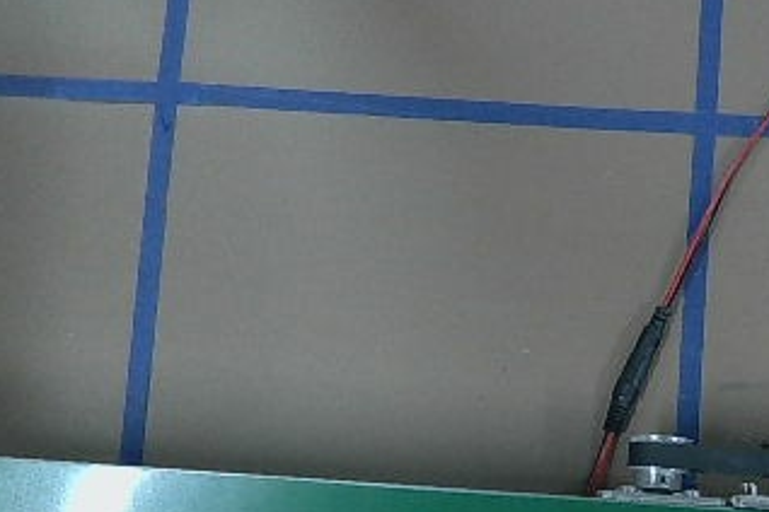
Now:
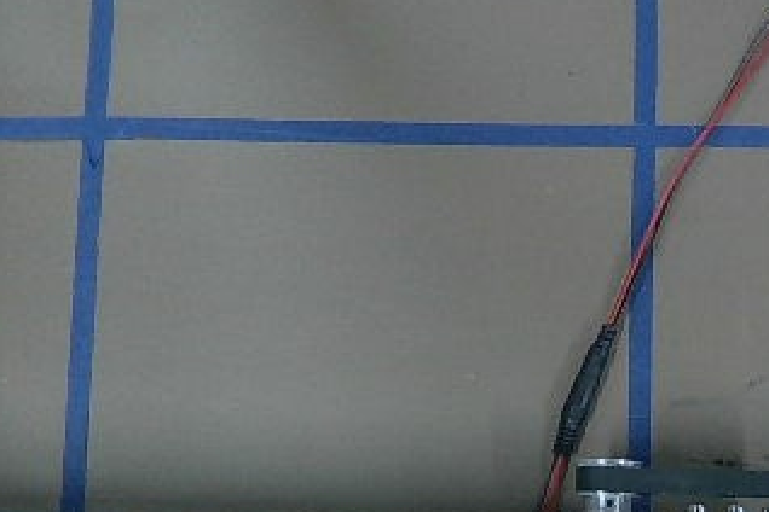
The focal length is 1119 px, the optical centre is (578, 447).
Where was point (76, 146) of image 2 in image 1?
[148, 109]
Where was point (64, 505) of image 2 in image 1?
[122, 459]
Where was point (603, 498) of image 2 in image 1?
[654, 473]
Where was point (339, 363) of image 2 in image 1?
[397, 332]
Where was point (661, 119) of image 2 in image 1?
[722, 108]
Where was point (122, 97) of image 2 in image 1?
[195, 64]
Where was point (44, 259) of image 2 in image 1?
[113, 218]
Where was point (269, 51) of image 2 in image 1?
[341, 26]
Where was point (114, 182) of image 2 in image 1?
[185, 146]
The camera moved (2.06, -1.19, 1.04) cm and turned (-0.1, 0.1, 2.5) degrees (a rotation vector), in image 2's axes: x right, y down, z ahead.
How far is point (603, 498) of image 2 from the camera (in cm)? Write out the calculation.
In image 1: (654, 473)
Lens distortion: small
Corrected for the turn = (654, 473) rotated by (0.1, -0.1, -2.5) degrees = (653, 468)
Disparity in x = 653 - 603 = 50 px
Pixels from centre = 653 - 578 = 75 px
Depth = (focal length * move right - pixels from centre * move ahead) / disparity = (1119 * 2.06 - 75 * 1.04) / 50 = (2305.14 - 78) / 50 = 2227.14 / 50 = 44.5 cm
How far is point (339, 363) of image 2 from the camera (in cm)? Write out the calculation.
In image 1: (397, 332)
Lens distortion: small
Corrected for the turn = (397, 332) rotated by (0.1, -0.1, -2.5) degrees = (390, 338)
Disparity in x = 390 - 339 = 51 px
Pixels from centre = 390 - 578 = -188 px
Depth = (focal length * move right - pixels from centre * move ahead) / disparity = (1119 * 2.06 - (-188) * 1.04) / 51 = (2305.14 - (-195.52)) / 51 = 2500.66 / 51 = 49.0 cm
